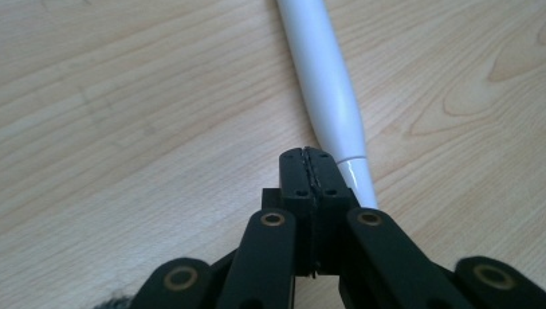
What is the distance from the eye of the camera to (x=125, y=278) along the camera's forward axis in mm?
118

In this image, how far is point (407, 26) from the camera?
0.19 meters

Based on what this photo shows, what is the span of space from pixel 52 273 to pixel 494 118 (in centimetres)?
23.2

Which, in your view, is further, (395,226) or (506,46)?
(506,46)

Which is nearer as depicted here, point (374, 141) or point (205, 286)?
point (205, 286)

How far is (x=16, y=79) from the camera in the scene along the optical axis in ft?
0.48

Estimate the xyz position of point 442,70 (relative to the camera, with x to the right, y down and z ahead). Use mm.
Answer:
(103, -51, 177)

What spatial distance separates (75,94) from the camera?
0.15m

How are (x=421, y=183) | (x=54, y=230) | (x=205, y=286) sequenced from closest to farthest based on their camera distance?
(x=205, y=286) < (x=54, y=230) < (x=421, y=183)

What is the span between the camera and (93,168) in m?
0.13

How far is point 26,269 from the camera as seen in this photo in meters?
0.12

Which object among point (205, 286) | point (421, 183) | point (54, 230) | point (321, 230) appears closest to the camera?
point (205, 286)

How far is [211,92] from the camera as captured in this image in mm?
154

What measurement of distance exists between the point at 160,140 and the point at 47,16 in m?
0.10

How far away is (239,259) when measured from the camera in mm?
59

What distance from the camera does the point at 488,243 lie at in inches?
5.46

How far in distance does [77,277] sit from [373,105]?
0.531 feet

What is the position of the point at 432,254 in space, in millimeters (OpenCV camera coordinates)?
(74, 46, 134)

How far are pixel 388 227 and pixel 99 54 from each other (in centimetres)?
16.5

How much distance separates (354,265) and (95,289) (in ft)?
0.34

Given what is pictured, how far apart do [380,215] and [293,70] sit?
0.11 m

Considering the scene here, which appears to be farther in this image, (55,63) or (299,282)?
(55,63)

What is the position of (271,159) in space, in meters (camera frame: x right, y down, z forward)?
(-0.001, 0.002, 0.144)
